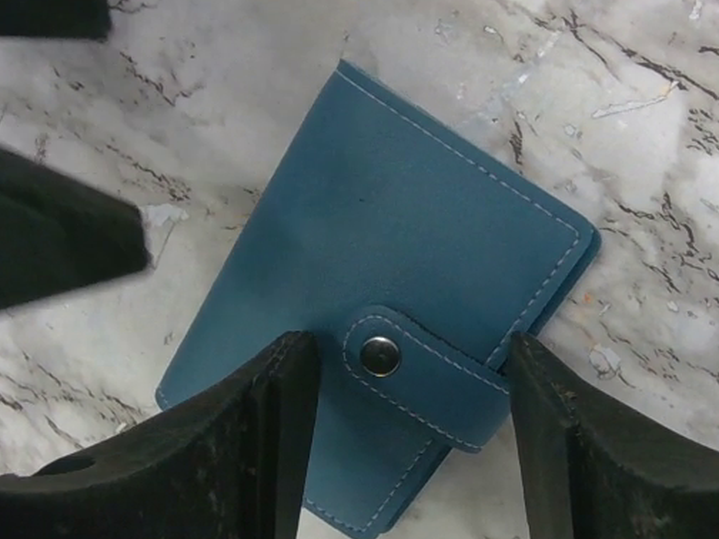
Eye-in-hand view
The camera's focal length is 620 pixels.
Measured from the camera, is point (x=535, y=374) farther than point (x=345, y=370)?
A) Yes B) No
Answer:
B
How far is point (x=323, y=435) from where the picture was taken?
A) 40 centimetres B) 25 centimetres C) 16 centimetres
Answer:
C
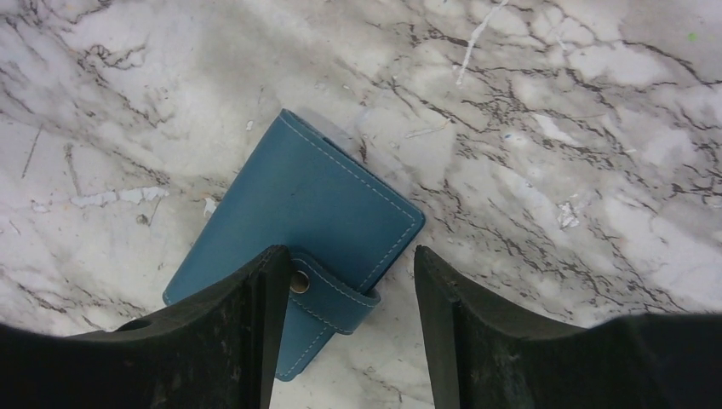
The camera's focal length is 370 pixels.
Measured from the camera, is point (x=294, y=183) farther than point (x=79, y=313)?
A) Yes B) No
Answer:
B
How far is point (x=323, y=306) from where the picture was taken?
A) 15 centimetres B) 49 centimetres C) 28 centimetres
Answer:
A
